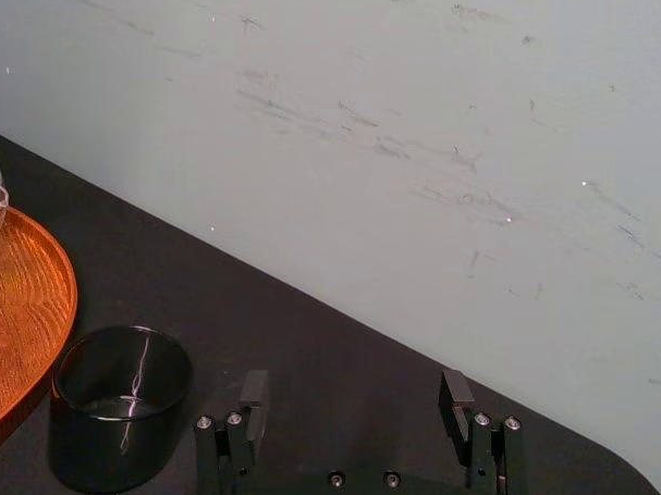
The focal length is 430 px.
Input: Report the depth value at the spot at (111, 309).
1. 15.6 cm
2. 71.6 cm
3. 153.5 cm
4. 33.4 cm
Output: 4
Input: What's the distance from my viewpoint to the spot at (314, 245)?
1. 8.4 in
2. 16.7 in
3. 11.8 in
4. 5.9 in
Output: 2
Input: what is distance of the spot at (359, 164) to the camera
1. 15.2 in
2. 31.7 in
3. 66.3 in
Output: 1
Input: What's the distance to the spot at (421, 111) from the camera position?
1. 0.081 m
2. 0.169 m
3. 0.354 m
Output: 3
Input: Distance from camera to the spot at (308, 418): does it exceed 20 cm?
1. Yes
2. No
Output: 1
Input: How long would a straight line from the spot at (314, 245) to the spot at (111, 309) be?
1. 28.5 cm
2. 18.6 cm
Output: 2
